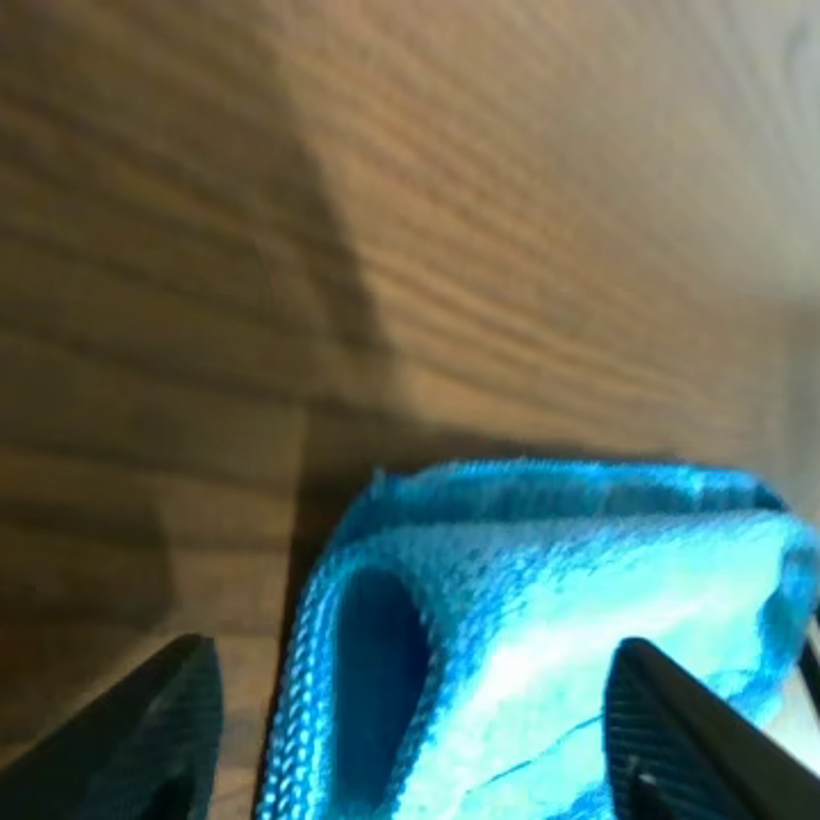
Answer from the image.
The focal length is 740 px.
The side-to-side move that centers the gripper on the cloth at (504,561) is 1.7cm to the right.
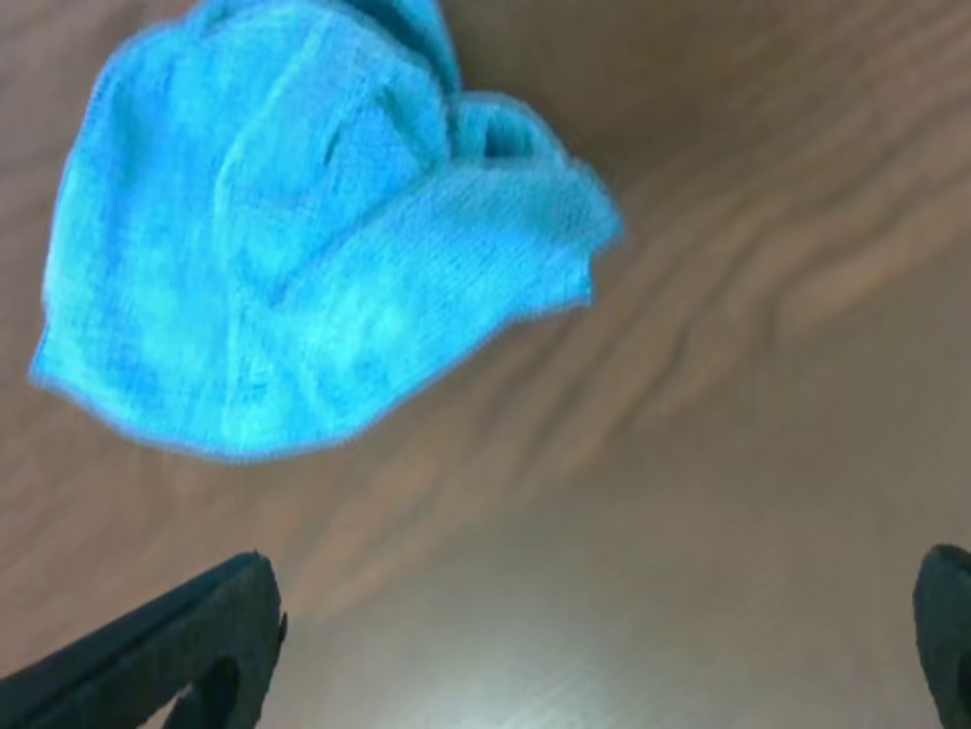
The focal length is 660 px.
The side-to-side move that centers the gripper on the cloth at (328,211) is 9.8cm to the left.
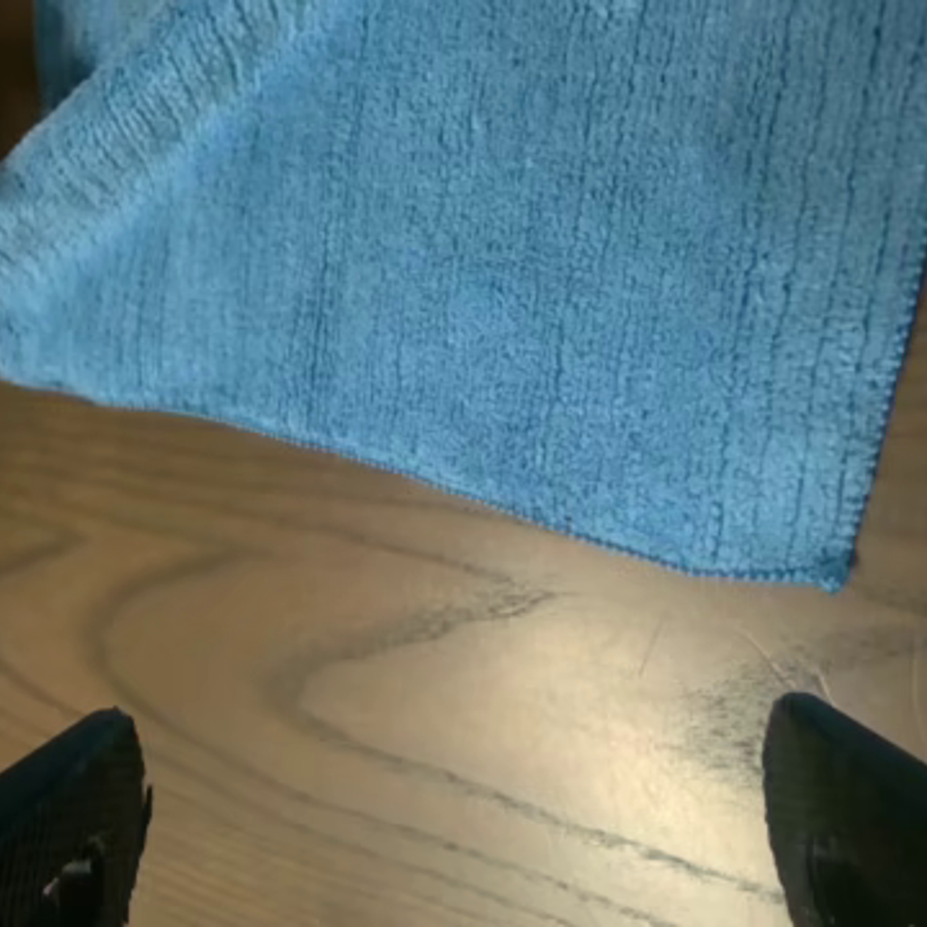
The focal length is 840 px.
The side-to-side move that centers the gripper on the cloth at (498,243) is 1.5cm to the right.
